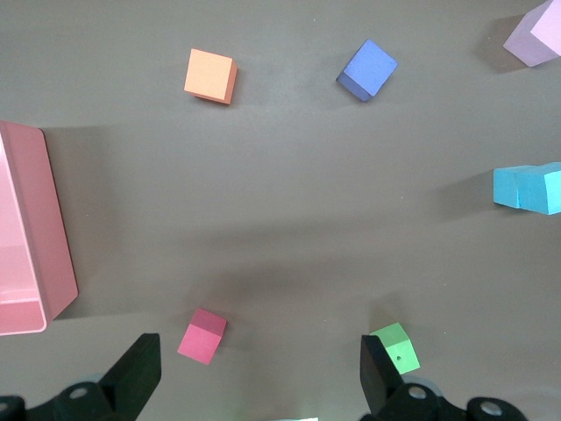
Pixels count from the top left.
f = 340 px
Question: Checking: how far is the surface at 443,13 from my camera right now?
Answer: About 53.5 cm from the camera.

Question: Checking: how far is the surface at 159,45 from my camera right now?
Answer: About 53.4 cm from the camera.

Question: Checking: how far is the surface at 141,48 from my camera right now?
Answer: About 53.4 cm from the camera.

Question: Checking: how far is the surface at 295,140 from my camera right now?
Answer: About 56.7 cm from the camera.

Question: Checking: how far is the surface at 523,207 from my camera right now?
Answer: About 52.8 cm from the camera.

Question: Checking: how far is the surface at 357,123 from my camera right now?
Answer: About 56.4 cm from the camera.

